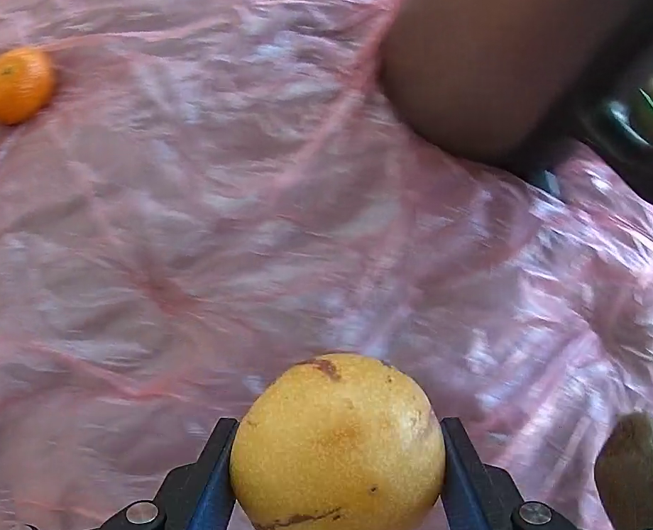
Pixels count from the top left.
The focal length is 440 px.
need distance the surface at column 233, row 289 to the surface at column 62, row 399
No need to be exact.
8 cm
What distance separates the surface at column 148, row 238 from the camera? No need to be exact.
I'd say 17 cm.
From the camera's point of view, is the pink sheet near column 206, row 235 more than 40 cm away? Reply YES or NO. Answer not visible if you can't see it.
NO
